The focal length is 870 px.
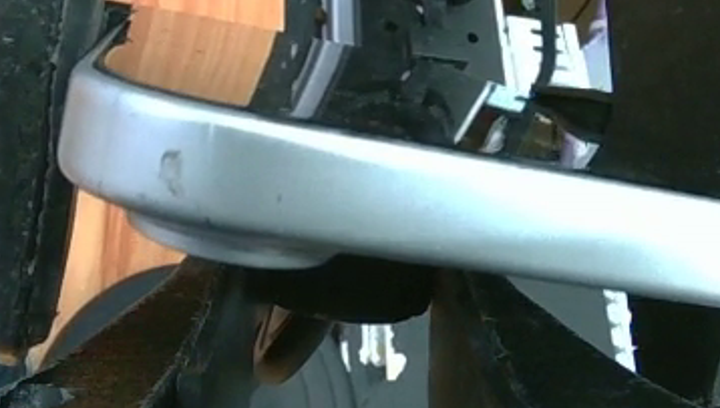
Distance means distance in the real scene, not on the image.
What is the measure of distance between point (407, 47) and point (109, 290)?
17.7cm

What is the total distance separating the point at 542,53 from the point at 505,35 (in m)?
0.020

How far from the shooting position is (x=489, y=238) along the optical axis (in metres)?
0.067

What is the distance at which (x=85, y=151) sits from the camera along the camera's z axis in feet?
0.231

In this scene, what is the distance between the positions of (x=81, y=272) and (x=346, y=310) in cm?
23.4

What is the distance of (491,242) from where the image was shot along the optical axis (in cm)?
6.7

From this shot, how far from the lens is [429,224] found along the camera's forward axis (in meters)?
0.066

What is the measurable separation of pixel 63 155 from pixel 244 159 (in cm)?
1.8

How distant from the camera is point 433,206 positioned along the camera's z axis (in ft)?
0.213

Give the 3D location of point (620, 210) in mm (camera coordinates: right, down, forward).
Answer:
(20, 0, 67)

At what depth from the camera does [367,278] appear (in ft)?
0.365

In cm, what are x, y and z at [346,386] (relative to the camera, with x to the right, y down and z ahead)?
(-0.5, 6.7, 32.8)

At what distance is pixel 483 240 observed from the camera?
6.7 cm

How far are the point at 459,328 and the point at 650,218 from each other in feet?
0.122

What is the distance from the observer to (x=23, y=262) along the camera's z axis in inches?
3.36

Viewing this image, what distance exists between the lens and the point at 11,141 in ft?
0.262

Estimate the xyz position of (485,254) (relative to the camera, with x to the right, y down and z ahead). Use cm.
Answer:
(1.0, 0.4, 6.9)
